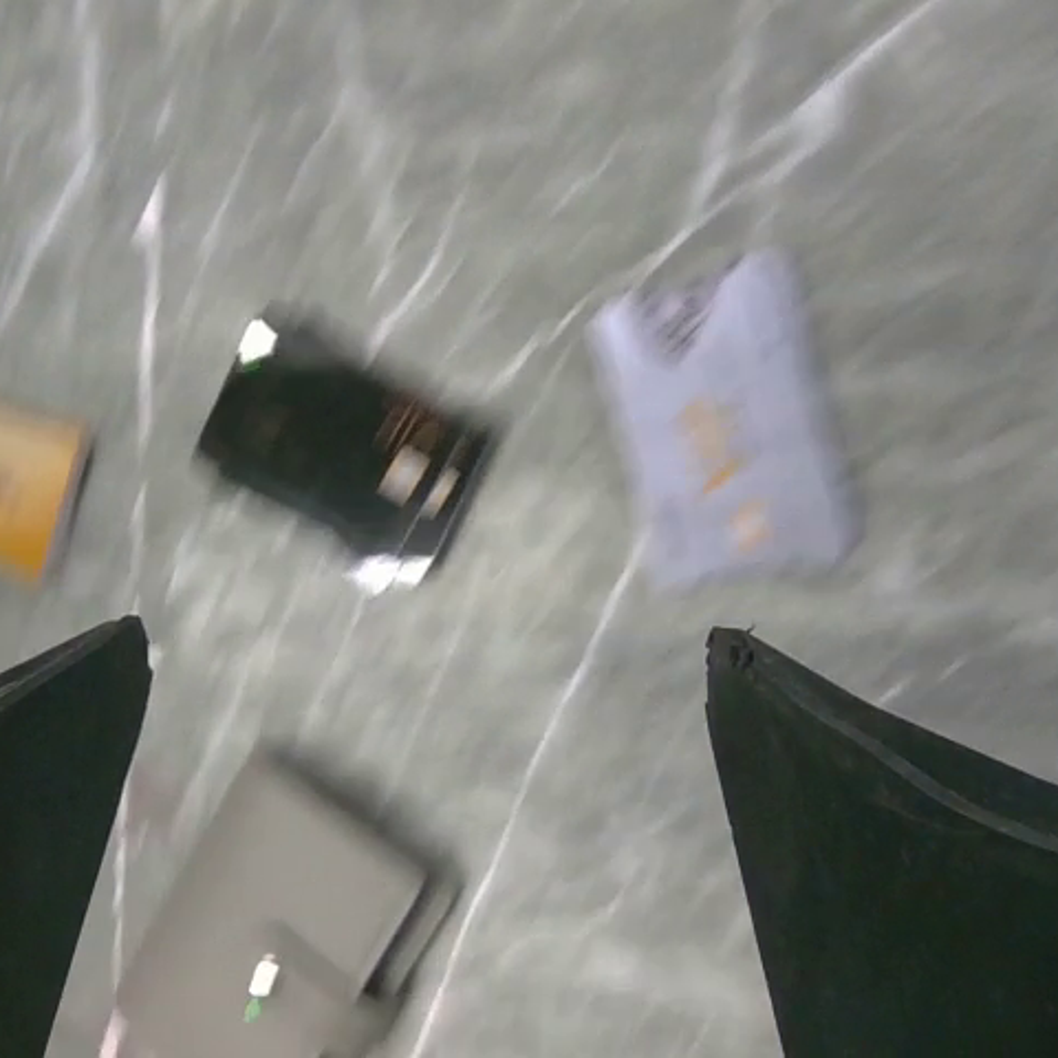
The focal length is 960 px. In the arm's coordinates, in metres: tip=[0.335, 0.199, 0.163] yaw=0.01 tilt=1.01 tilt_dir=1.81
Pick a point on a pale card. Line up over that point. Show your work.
Pale card: at (726, 415)
Spot straight below the gripper: (607, 631)
Error right in the picture ≈ 0.038 m
Error up in the picture ≈ 0.063 m
Picture right, in the arm's axes = (cos(yaw), sin(yaw)) = (cos(0.01), sin(0.01)) = (1.000, 0.010)
Picture up, in the arm's axes = (-sin(yaw), cos(yaw)) = (-0.010, 1.000)
Move = error right · picture right + error up · picture up = 0.038 · (1.000, 0.010) + 0.063 · (-0.010, 1.000) = (0.037, 0.063) m
Goal = tip + move = (0.335, 0.199) + (0.037, 0.063) = (0.372, 0.262) m
Length of the move = √(0.037² + 0.063²) = 0.073 m
Lined up before moving (within 0.02 m)? 0.073 ≥ 0.02, so no
